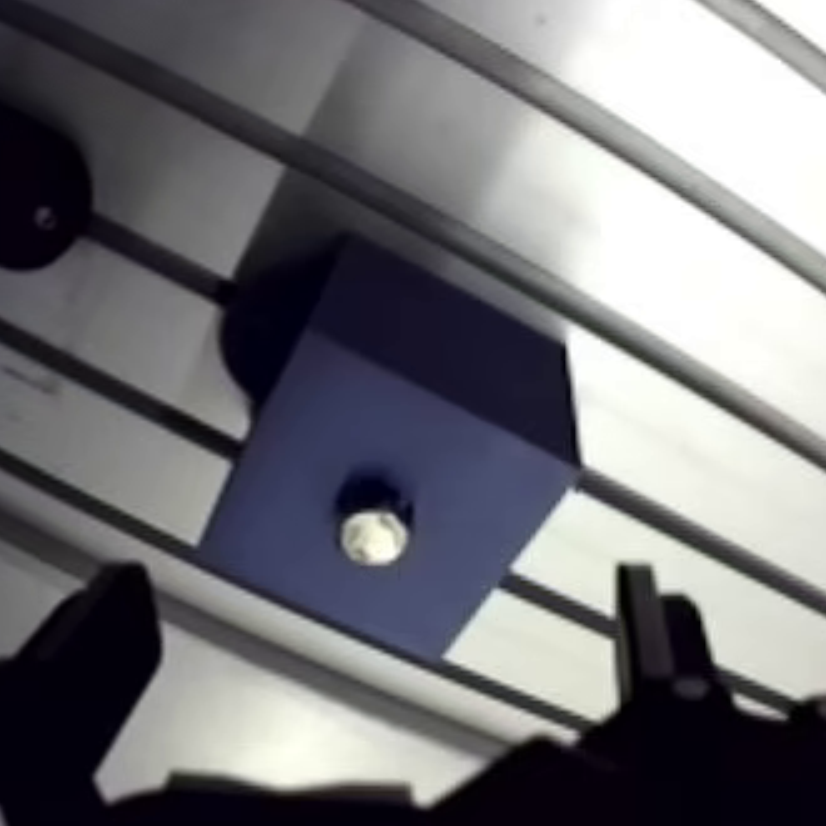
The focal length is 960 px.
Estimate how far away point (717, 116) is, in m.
0.25
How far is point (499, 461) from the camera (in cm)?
23.2
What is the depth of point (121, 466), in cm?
30.8
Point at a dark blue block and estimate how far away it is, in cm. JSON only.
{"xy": [416, 389], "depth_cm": 22.1}
